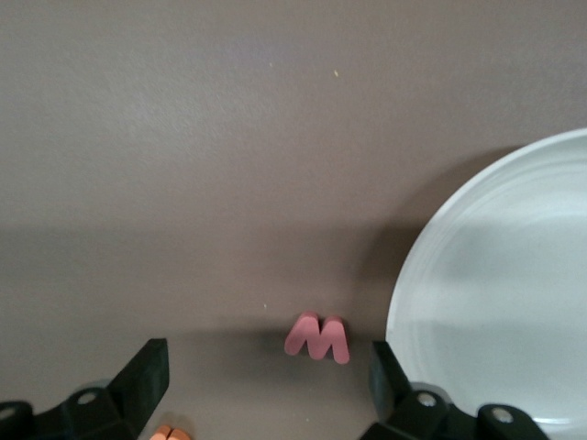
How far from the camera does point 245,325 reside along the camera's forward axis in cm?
20.1

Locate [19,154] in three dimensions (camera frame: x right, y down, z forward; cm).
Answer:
(-15.4, -3.7, 19.6)

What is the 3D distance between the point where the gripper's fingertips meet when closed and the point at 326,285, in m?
0.049

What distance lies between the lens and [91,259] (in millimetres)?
202

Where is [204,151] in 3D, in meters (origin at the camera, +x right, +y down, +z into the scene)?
(-0.049, -0.037, 0.190)

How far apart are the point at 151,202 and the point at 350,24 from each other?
14.0cm

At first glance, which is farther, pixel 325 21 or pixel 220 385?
pixel 220 385

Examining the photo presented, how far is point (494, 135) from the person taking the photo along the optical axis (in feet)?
0.590

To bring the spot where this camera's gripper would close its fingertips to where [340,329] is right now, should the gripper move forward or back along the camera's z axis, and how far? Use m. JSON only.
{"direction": "forward", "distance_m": 0.029}

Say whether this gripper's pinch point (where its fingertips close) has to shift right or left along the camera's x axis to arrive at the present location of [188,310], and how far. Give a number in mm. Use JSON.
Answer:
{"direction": "left", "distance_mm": 50}

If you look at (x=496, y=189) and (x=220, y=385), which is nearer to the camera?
(x=496, y=189)

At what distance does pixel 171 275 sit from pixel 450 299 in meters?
0.152

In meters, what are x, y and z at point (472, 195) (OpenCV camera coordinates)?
(0.085, -0.012, 0.170)

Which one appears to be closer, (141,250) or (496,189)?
(496,189)

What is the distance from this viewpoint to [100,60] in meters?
0.187

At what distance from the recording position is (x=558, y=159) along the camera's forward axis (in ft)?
0.553

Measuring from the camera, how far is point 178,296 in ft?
0.660

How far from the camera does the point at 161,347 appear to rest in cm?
14.3

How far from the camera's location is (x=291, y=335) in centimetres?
19.7

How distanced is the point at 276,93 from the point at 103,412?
154 mm

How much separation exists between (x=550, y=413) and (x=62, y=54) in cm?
32.7

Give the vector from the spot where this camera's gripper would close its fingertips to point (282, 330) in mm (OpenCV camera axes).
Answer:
(3, 2, 37)

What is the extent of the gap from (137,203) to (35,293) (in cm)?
8.5

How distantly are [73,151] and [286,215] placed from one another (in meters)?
0.123

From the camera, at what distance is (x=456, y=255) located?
181 mm
